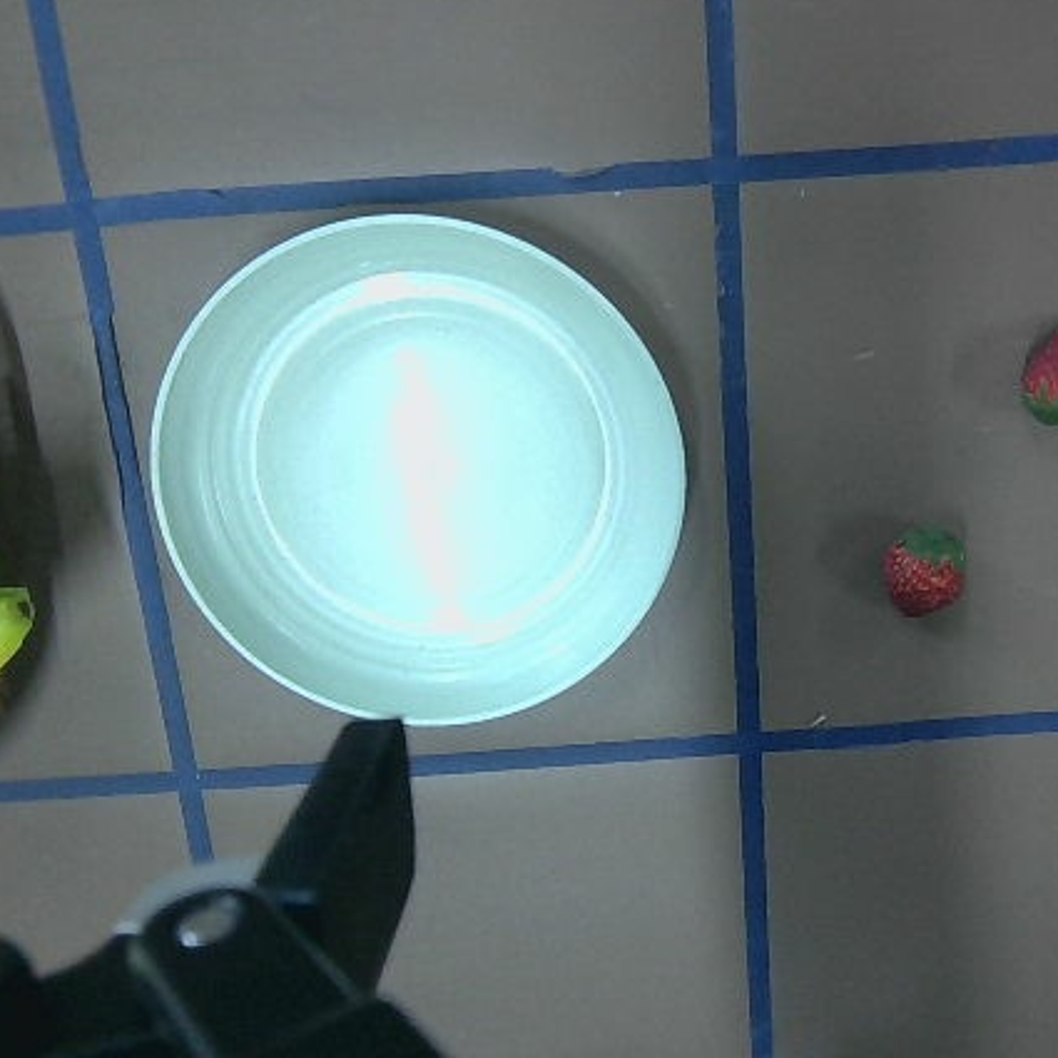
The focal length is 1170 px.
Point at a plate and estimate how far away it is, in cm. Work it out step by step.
Position in the image: (419, 486)
Opposite edges: (150, 469), (683, 469)
Size in pixels = 683 - 150 = 533 px
Real size ≈ 19.7 cm
Distance from the camera = focal length * real size / size in pixels = 1170 * 19.7 / 533 = 43.2 cm
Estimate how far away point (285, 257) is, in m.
0.412
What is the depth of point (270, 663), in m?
0.450
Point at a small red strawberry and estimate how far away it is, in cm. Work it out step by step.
Position in the image: (922, 566)
Opposite edges: (924, 529), (924, 613)
Size in pixels = 613 - 529 = 84 px
Real size ≈ 3.3 cm
Distance from the camera = focal length * real size / size in pixels = 1170 * 3.3 / 84 = 46.0 cm
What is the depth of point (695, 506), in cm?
46.6
